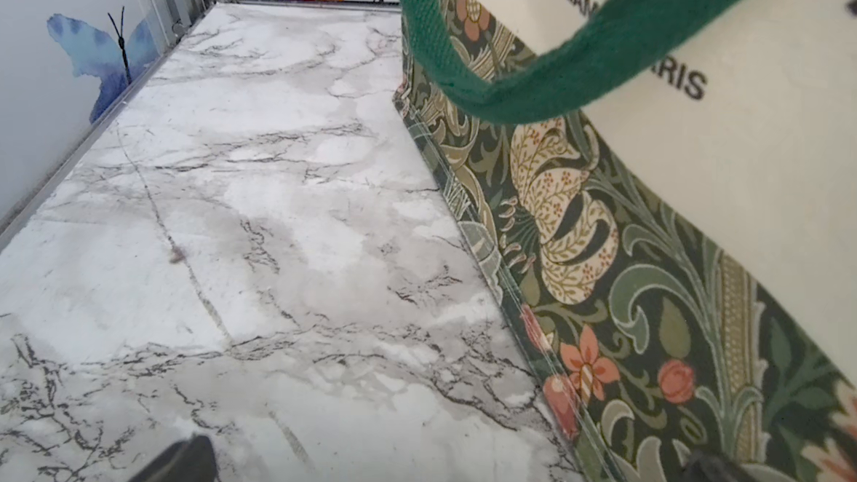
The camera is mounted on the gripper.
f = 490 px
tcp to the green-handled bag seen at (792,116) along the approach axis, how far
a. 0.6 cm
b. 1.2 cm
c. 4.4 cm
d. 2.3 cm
d. 2.3 cm
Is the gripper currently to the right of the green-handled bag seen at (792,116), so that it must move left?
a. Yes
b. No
b. No
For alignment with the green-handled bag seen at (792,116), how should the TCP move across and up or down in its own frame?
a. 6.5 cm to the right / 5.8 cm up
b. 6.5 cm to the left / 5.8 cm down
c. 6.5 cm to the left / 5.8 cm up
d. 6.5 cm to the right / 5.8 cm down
a. 6.5 cm to the right / 5.8 cm up
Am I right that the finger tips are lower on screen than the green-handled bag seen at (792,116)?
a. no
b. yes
b. yes
